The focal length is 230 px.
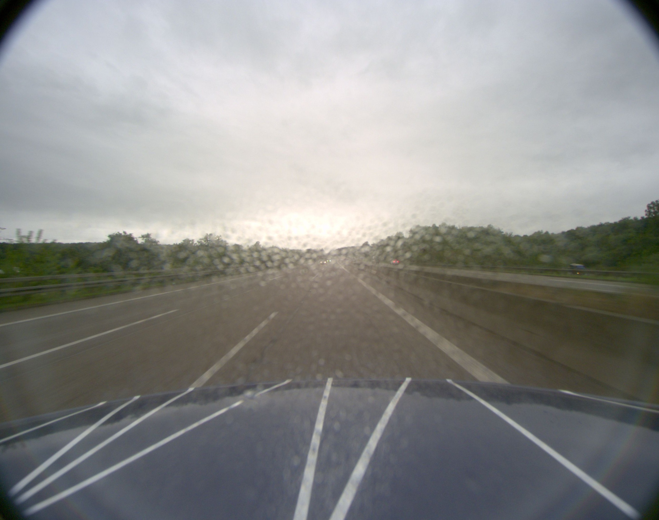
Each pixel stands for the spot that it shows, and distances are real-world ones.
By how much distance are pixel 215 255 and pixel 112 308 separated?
162 feet

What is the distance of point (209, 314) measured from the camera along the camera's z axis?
7641mm

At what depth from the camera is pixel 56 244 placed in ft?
63.4

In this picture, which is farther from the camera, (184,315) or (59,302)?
(59,302)

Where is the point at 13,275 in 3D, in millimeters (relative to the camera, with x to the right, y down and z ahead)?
(-23377, 929, 17040)

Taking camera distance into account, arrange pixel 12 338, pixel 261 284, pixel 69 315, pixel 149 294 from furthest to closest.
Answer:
pixel 261 284, pixel 149 294, pixel 69 315, pixel 12 338

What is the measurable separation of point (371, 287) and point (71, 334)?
11.2 m

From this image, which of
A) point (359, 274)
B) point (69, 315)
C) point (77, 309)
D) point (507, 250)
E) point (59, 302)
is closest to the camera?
point (69, 315)

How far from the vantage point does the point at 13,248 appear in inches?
699

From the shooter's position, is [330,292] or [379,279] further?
[379,279]

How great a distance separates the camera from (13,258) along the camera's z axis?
1786 centimetres

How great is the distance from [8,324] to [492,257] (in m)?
83.1

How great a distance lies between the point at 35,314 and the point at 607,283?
31.0 m

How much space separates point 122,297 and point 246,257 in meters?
44.5

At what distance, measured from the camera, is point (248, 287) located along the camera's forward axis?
1544 cm

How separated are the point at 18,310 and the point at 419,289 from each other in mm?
15553

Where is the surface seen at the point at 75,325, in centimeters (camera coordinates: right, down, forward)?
(-746, 184, 676)

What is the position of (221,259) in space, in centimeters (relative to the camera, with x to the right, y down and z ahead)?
(-2579, -66, 5462)

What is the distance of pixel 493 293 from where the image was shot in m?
7.12

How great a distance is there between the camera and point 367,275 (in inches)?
830

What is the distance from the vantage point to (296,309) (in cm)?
796

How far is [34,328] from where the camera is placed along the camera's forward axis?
659cm

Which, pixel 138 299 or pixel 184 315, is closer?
pixel 184 315
